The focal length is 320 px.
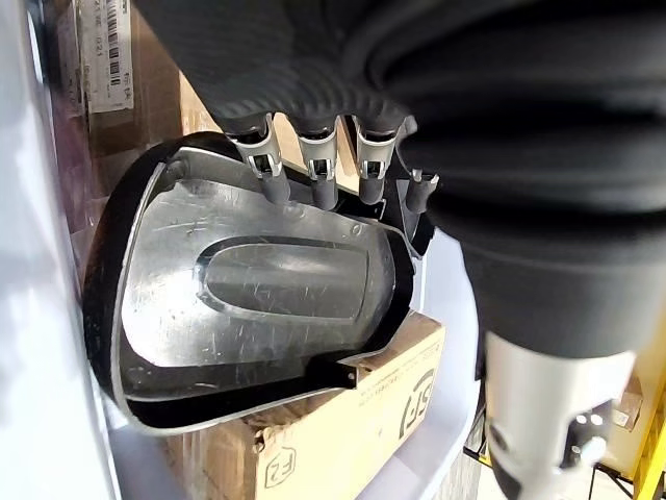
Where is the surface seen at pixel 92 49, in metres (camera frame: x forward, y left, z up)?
(0.208, 0.159, 0.141)

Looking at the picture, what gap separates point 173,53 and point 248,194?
14.4cm

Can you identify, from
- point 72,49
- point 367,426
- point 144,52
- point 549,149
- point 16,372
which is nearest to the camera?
point 549,149

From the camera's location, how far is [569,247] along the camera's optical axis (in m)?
0.047

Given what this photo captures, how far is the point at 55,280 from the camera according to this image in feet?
0.406

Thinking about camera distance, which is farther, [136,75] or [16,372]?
[136,75]

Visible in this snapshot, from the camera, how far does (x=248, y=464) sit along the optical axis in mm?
209

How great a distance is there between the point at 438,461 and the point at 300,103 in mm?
450

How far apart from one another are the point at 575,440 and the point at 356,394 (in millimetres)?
237

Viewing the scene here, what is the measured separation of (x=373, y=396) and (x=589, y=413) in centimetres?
26.8

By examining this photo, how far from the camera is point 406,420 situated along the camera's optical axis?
0.388 m

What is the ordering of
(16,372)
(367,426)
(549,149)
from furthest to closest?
1. (367,426)
2. (16,372)
3. (549,149)

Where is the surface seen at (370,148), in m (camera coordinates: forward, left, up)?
(0.144, -0.014, 0.053)

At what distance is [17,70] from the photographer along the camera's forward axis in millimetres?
101

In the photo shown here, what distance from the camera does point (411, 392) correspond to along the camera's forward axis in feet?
1.261

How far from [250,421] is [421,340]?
226 mm

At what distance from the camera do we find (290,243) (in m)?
0.254

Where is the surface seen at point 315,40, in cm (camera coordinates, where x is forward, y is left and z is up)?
(5.9, 0.4, 4.2)

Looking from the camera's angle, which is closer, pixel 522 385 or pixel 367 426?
pixel 522 385

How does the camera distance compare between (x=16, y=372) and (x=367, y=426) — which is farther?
(x=367, y=426)

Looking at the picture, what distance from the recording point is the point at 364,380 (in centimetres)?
29.1

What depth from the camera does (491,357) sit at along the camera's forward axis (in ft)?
0.222

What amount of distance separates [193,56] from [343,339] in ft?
0.891
